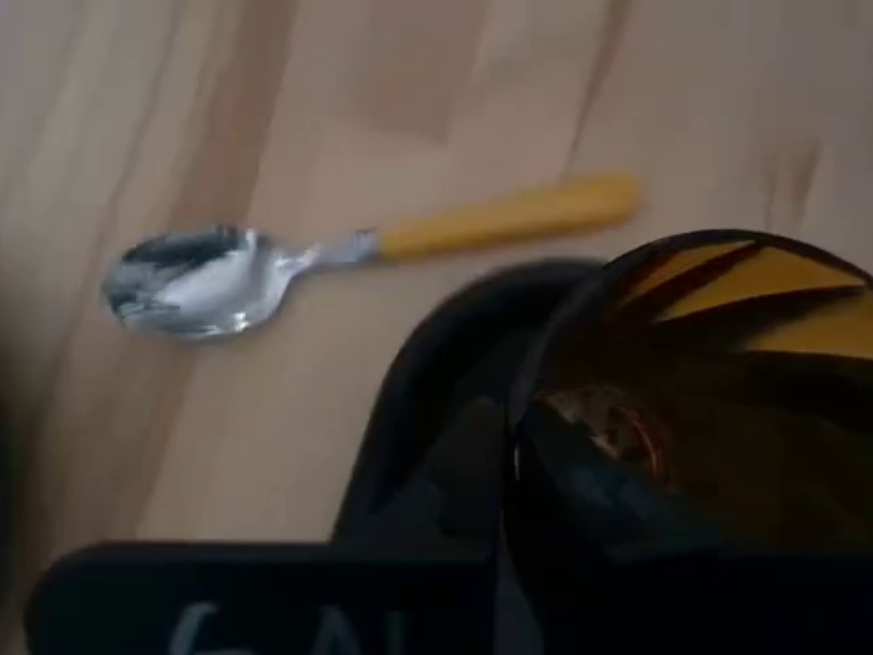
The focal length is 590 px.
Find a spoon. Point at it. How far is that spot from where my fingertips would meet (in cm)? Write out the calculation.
Where the fingertips would meet: pixel (515, 435), depth: about 11.0 cm
Spoon: pixel (195, 284), depth: about 20.4 cm
Forward = object depth - fingertip depth = 20.4 - 11.0 = 9.4 cm
Right of the fingertips: about -10.2 cm
Down from the fingertips: about -3.6 cm
Total distance = sqrt(forward^2 + right^2 + down^2) = sqrt(9.4^2 + (-10.2)^2 + (-3.6)^2) = 14.3 cm
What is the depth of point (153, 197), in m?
0.224
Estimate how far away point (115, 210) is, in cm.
22.4
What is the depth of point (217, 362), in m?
0.219
